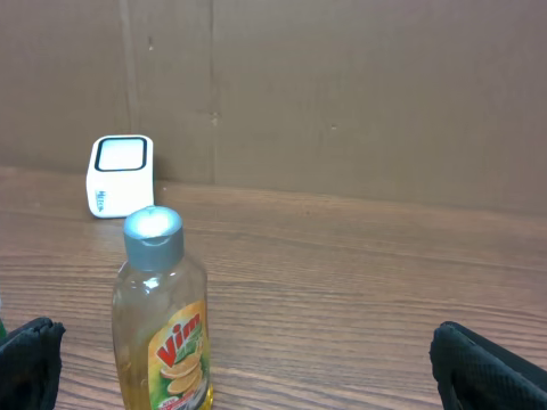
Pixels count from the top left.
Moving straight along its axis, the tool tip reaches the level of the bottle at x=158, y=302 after 0.086 metres.
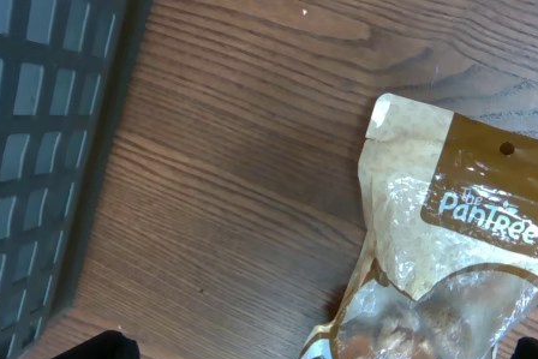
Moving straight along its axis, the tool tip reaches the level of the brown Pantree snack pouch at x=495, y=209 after 0.121 metres.
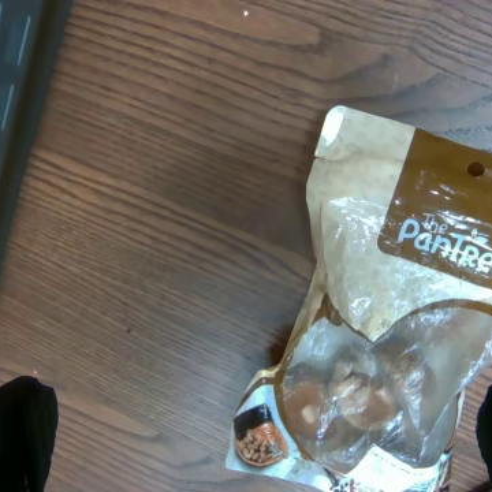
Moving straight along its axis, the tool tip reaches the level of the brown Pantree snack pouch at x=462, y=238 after 0.122 metres.
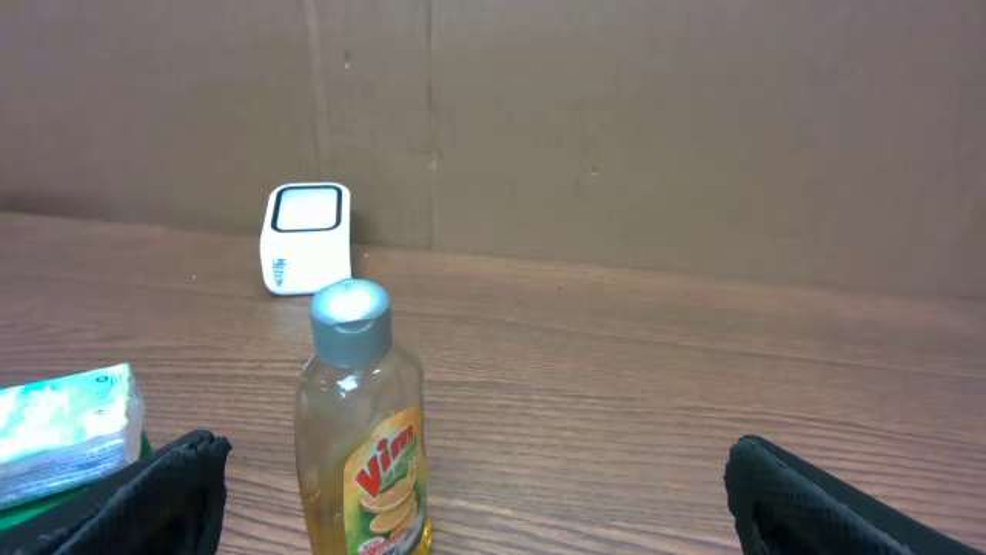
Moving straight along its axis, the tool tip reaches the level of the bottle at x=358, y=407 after 0.086 metres.
